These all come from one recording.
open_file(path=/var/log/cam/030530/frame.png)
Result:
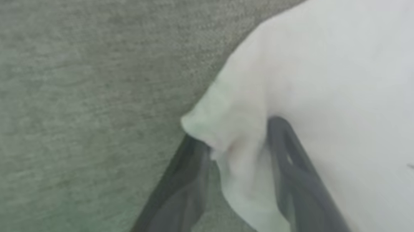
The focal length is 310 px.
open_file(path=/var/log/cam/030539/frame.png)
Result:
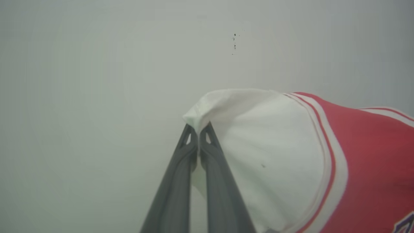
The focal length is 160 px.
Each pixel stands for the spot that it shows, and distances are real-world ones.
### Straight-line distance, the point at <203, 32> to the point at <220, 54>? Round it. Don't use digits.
eight centimetres

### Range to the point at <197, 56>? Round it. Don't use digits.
forty-three centimetres

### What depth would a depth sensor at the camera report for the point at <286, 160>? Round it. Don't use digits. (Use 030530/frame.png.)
eight centimetres

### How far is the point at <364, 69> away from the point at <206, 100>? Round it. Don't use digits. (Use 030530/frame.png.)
five centimetres

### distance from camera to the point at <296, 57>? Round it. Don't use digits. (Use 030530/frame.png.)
nine centimetres

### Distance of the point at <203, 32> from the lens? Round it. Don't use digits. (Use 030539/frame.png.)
forty-two centimetres

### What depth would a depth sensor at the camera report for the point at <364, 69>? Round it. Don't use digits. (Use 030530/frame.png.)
nine centimetres

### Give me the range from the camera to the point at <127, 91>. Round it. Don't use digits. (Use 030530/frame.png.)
nine centimetres

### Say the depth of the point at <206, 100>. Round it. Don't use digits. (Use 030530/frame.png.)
nine centimetres

